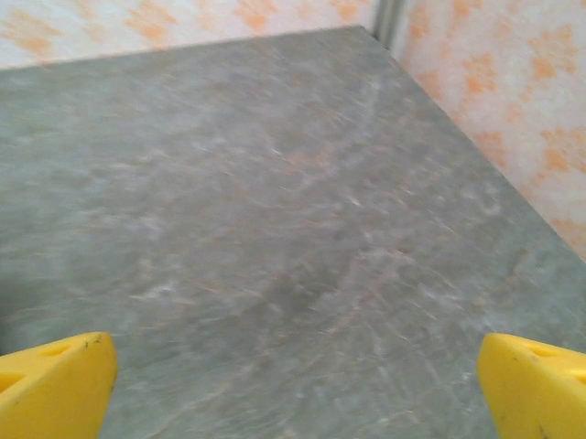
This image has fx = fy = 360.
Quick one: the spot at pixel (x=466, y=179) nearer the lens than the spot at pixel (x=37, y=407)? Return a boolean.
false
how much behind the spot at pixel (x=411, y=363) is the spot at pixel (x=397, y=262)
~5.1 cm
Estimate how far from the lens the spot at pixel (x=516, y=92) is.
~38.9 cm
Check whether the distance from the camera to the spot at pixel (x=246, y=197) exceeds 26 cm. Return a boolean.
true
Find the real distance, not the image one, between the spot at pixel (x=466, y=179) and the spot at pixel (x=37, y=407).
~38.3 cm
